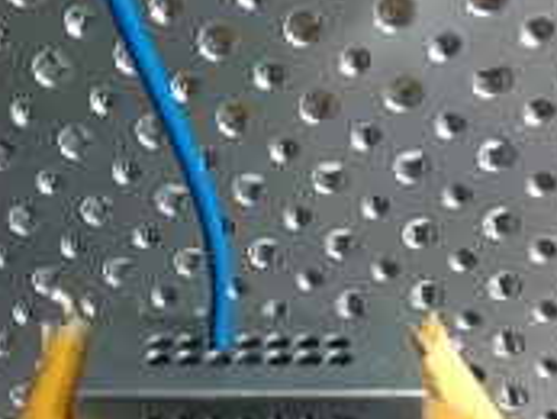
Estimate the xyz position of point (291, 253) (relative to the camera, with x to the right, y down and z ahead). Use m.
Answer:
(0.003, 0.011, 0.254)

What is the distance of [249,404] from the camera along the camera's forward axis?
10.4 cm

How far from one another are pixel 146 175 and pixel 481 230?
0.282ft

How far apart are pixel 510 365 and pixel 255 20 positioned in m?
0.124

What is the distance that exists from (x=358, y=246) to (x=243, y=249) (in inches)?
1.19

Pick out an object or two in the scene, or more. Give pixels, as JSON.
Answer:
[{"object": "grey connector", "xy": [249, 375]}, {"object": "blue cable", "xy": [152, 85]}]

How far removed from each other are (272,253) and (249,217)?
0.58 inches

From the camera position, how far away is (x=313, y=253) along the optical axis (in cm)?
25.4

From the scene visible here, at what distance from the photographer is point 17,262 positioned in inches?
10.14

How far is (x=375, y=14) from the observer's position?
219 millimetres

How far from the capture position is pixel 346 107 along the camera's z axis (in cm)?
23.1

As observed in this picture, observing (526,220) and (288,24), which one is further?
(526,220)

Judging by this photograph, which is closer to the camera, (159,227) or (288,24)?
(288,24)

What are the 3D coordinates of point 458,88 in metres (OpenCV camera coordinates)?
(0.042, -0.028, 0.228)

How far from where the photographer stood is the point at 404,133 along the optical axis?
23.5 cm

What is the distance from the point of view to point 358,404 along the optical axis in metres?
0.103

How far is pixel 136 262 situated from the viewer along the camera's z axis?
257mm

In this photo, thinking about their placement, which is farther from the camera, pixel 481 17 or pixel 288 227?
pixel 288 227
